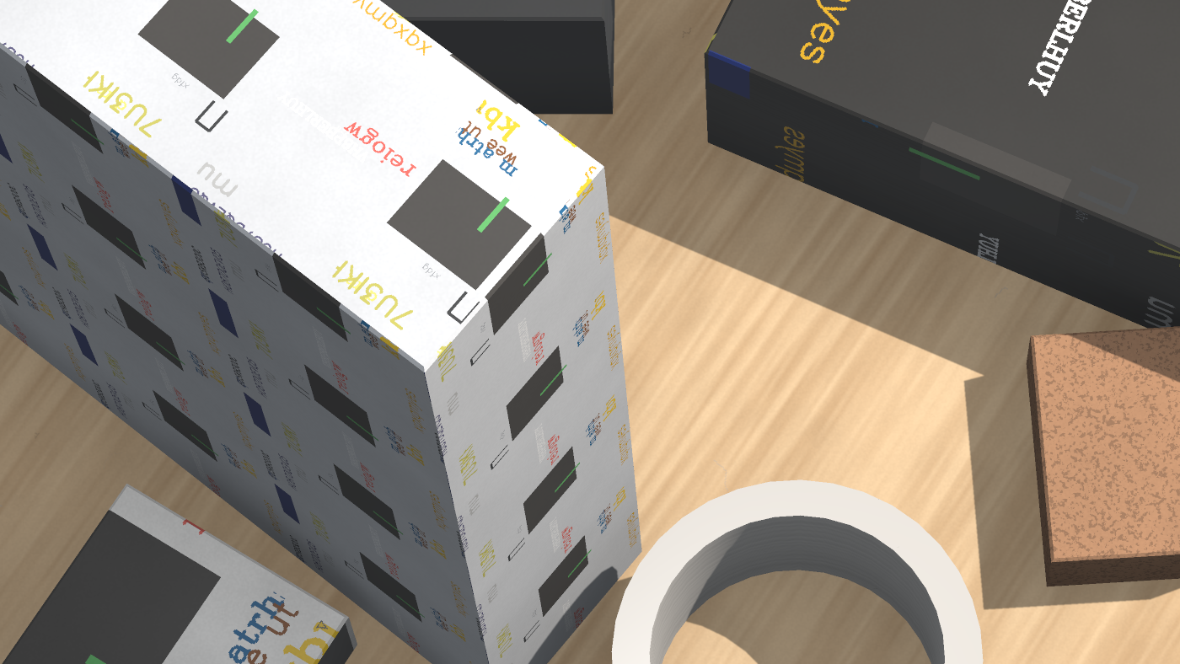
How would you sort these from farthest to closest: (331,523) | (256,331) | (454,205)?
(331,523) → (256,331) → (454,205)

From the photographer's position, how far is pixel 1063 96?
46.79 inches

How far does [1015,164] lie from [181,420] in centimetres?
22.9

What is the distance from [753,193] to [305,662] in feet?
0.62

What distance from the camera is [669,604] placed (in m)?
1.18

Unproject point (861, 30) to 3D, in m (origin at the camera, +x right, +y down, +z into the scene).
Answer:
(0.073, -0.080, 1.197)

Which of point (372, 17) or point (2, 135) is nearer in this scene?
point (372, 17)

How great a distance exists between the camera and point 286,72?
0.97m

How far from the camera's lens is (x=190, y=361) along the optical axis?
1105 mm

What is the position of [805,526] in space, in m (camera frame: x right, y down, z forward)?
(0.056, 0.051, 1.175)

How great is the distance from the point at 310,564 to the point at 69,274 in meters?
0.13

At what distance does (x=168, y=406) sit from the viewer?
1172mm

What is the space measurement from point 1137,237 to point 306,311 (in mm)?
289

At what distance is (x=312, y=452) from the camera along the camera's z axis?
109.1 cm

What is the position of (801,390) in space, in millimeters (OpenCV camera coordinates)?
(58, 16, 1230)

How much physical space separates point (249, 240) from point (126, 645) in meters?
0.25

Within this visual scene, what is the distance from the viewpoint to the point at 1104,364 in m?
1.20

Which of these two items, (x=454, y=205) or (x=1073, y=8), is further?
(x=1073, y=8)

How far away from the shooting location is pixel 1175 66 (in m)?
1.19

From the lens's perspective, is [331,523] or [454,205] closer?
[454,205]

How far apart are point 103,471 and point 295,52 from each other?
28.7 centimetres

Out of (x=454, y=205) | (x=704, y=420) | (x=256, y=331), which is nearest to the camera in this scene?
(x=454, y=205)

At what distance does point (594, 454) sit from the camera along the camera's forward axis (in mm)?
1106
